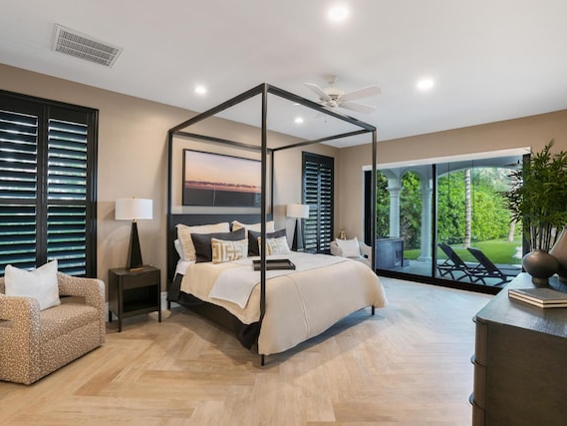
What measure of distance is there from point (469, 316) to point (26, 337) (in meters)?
4.58

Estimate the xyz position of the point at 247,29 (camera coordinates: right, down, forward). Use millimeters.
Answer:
(-285, -1450, 2465)

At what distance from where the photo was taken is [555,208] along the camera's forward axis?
12.3 ft

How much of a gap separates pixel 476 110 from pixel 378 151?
209 cm

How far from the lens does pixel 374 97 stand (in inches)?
152

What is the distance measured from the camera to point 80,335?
2.76 meters

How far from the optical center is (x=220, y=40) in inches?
104

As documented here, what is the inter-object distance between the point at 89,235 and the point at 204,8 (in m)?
2.76

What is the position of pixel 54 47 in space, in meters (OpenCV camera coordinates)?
(-2.02, -1.46, 2.75)

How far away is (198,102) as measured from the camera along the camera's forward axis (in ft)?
13.5

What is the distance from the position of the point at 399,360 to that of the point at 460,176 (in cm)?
388

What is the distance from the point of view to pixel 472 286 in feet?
17.0

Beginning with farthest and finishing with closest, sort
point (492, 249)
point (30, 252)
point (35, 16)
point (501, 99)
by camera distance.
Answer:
point (492, 249) → point (501, 99) → point (30, 252) → point (35, 16)

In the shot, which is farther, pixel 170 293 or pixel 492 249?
pixel 492 249

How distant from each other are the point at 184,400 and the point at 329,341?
60.5 inches

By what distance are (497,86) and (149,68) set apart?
148 inches

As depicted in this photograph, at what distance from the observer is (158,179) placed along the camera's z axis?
4.16 metres

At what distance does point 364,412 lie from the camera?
2075mm

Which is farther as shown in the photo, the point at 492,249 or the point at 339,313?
the point at 492,249

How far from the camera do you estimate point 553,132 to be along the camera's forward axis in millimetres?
4281

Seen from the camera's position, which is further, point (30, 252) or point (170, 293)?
point (170, 293)

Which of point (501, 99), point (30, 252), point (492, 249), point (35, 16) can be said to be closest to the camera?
point (35, 16)

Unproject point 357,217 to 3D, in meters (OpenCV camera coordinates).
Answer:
(1.54, 0.10, 6.53)
